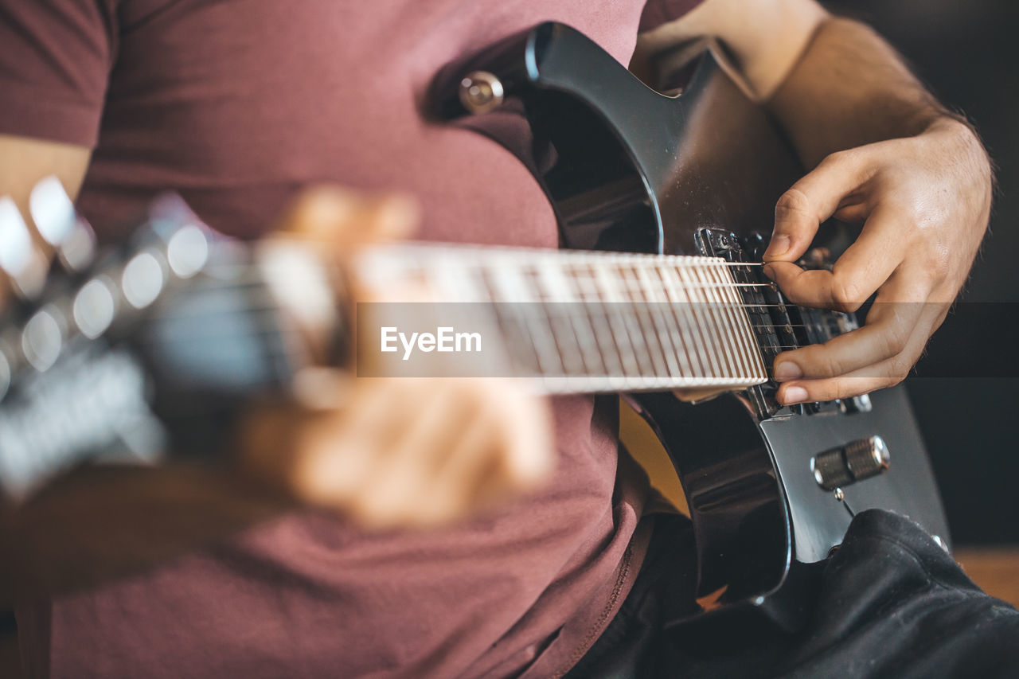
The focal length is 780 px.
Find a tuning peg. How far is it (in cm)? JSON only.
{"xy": [61, 224], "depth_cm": 19.6}
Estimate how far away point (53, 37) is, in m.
0.240
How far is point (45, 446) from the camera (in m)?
0.172
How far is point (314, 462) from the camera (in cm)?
18.8
